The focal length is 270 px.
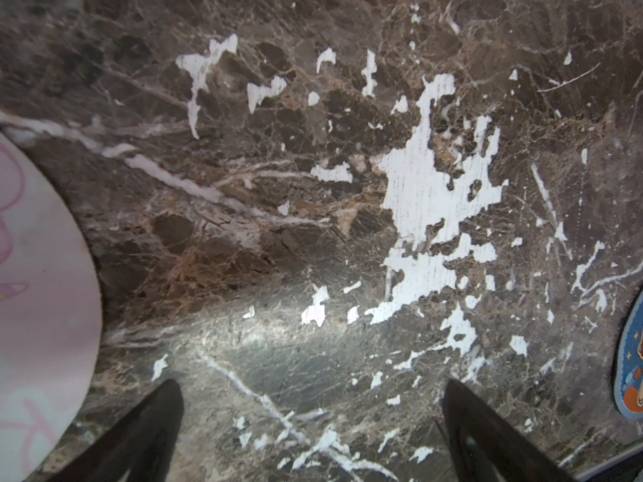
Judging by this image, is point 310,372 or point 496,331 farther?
point 496,331

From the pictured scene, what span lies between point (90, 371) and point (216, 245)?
7.2cm

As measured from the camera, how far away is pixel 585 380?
0.270 meters

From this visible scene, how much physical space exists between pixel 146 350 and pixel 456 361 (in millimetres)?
197

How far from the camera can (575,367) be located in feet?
0.853

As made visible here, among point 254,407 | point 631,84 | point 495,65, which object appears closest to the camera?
point 254,407

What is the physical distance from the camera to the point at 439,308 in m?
0.184

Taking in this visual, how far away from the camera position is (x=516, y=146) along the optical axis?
18.6cm

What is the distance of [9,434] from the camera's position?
0.344ft

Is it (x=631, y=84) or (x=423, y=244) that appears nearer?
(x=423, y=244)

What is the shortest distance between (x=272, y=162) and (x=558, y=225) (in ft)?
0.739

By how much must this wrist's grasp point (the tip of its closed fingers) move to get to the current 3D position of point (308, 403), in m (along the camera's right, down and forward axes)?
(-0.004, 0.039, 0.063)

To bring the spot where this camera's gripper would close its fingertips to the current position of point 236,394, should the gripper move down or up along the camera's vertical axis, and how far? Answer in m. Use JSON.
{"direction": "down", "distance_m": 0.026}

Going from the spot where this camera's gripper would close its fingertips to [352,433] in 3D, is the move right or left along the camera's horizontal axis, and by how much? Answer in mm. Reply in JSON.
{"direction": "right", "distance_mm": 23}

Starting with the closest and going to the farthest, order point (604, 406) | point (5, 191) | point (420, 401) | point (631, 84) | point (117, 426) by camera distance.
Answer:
point (117, 426)
point (5, 191)
point (420, 401)
point (631, 84)
point (604, 406)

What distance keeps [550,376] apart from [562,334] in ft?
0.124

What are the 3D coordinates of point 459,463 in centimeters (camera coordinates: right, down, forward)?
(4.3, 6.5, 8.6)

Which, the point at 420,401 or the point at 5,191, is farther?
the point at 420,401

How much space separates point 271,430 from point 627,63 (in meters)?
0.351

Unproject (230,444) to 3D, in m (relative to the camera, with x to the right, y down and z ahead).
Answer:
(-0.050, 0.103, 0.144)

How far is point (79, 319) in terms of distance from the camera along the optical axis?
0.108 m

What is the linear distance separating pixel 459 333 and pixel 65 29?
25.3 cm

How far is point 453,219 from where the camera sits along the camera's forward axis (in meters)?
0.176

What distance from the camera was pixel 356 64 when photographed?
0.446 ft

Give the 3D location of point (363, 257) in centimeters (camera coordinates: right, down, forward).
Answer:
(2.3, 0.9, 15.6)

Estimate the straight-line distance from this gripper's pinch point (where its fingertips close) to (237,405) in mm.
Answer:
70

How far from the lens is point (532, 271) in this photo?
21.4 cm
